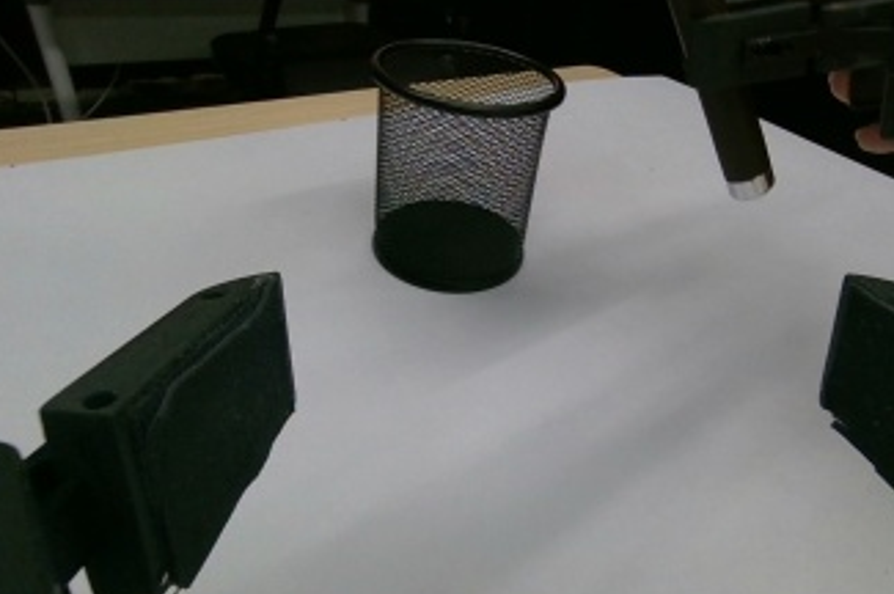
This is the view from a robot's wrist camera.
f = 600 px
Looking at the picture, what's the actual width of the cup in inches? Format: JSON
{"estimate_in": 3.0}
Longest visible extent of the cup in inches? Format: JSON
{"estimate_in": 5.0}
